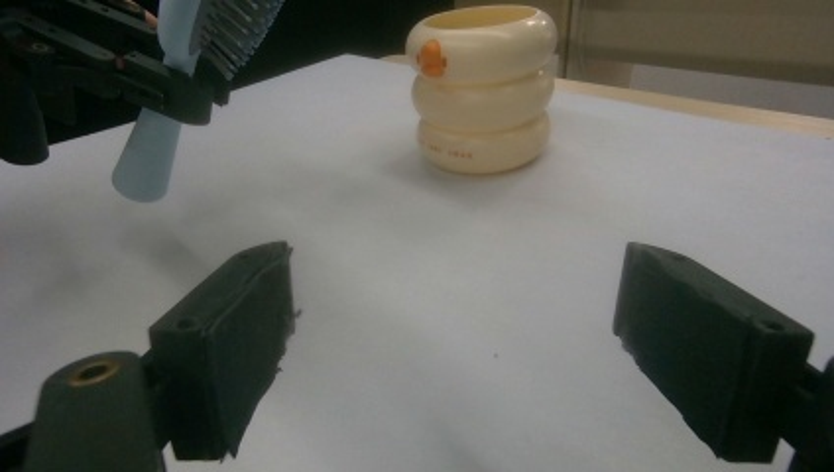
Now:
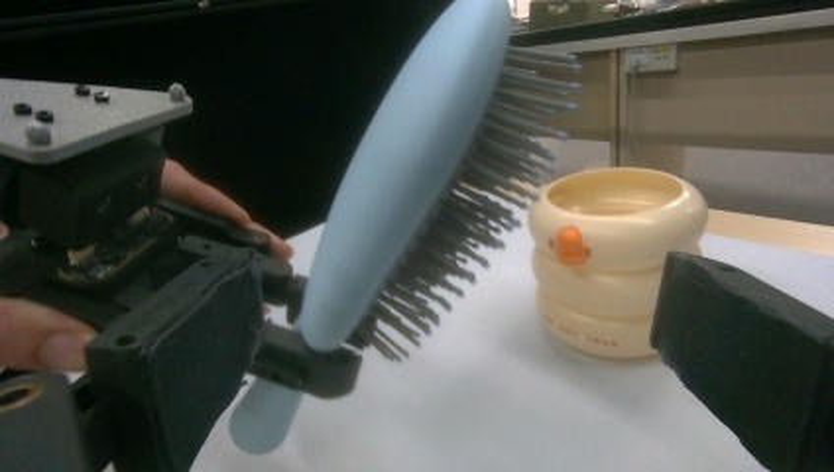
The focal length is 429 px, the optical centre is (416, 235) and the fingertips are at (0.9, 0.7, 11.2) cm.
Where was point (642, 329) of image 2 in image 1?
[496, 146]
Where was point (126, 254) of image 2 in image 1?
out of view
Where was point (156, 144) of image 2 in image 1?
out of view
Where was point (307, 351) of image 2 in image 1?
[168, 70]
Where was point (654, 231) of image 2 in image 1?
[506, 42]
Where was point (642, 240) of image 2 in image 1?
[495, 52]
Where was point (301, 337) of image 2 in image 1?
[162, 58]
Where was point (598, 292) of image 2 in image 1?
[459, 108]
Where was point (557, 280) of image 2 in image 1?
[428, 103]
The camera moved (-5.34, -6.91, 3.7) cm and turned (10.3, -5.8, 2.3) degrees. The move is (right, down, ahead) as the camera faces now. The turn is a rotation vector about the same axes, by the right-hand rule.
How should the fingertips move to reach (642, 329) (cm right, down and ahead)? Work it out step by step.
Same point in image 1: (496, 146)
Lens distortion: small
With the camera's turn undone = (496, 146) rotated by (-10.3, 5.8, -2.3) degrees = (538, 219)
Disparity in y = 219 - 329 = -110 px
Pixels from centre = 219 - 235 = -16 px
Depth = (focal length * move down - pixels from centre * move ahead) / disparity = (429 * (-6.91) - (-16) * 3.7) / (-110) = (-2964.39 - (-59.2)) / (-110) = -2905.19 / (-110) = 26.4 cm
Right of the camera = (x - centre x) * depth / focal length = (642 - 416) * 26.4 / 429 = 13.9 cm
Down from the camera = (y - centre y) * depth / focal length = (329 - 235) * 26.4 / 429 = 5.8 cm
From the fingertips = (right, down, depth) - fingertips = (13.9, 5.8, 26.4) - (0.9, 0.7, 11.2) = (13.0, 5.1, 15.2) cm
Between the fingers? no
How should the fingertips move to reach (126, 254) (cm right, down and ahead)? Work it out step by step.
Same point in image 1: out of view, so can't triangulate
Depth ≈ 15.5 cm
Right of the camera = (x - centre x) * depth / focal length = (126 - 416) * 15.5 / 429 = -10.5 cm
Down from the camera = (y - centre y) * depth / focal length = (254 - 235) * 15.5 / 429 = 0.7 cm
From the fingertips = (right, down, depth) - fingertips = (-10.5, 0.7, 15.5) - (0.9, 0.7, 11.2) = (-11.4, 0.0, 4.3) cm
Between the fingers? no
